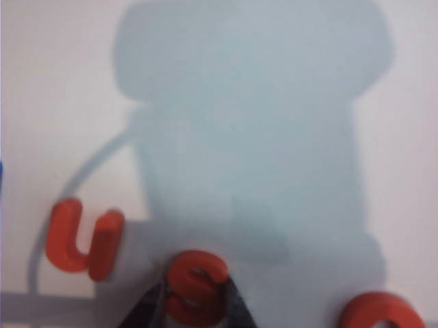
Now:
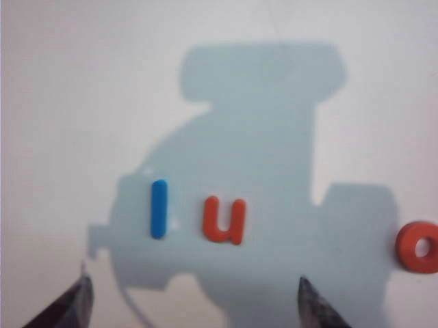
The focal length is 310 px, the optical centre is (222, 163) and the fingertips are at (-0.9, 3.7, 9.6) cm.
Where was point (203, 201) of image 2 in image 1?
[52, 206]
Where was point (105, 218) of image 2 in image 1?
out of view
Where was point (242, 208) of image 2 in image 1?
[114, 225]
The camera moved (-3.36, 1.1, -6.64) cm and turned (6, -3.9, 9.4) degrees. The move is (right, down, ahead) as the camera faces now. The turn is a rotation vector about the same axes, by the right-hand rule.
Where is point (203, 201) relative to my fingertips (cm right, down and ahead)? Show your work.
Same point in image 1: (52, 206)
Lens distortion: small
Without the rotation = (52, 206) rotated by (-6, 3.9, -9.4) degrees = (86, 263)
Disparity in x = 86 − 203 = -117 px
Pixels from centre = 86 − 222 = -136 px
Depth = (focal length × move right − pixels from centre × move ahead) / disparity = (310 × (-3.36) − (-136) × (-6.64)) / (-117) = (-1041.6 − 903.04) / (-117) = -1944.64 / (-117) = 16.6 cm
Right of the camera = (x − centre x) × depth / focal length = (203 − 222) × 16.6 / 310 = -1.0 cm
Down from the camera = (y − centre y) × depth / focal length = (201 − 163) × 16.6 / 310 = 2.0 cm
From the fingertips = (right, down, depth) − fingertips = (-1.0, 2.0, 16.6) − (-0.9, 3.7, 9.6) = (-0.1, -1.7, 7.0) cm
Between the fingers? no
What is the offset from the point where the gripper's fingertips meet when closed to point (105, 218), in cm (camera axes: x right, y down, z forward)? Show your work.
Same point in image 1: out of view, so can't triangulate
Estimated depth ≈ 17.8 cm
Right of the camera = (x − centre x) × depth / focal length = (105 − 222) × 17.8 / 310 = -6.7 cm
Down from the camera = (y − centre y) × depth / focal length = (218 − 163) × 17.8 / 310 = 3.2 cm
From the fingertips = (right, down, depth) − fingertips = (-6.7, 3.2, 17.8) − (-0.9, 3.7, 9.6) = (-5.8, -0.5, 8.2) cm
Between the fingers? no
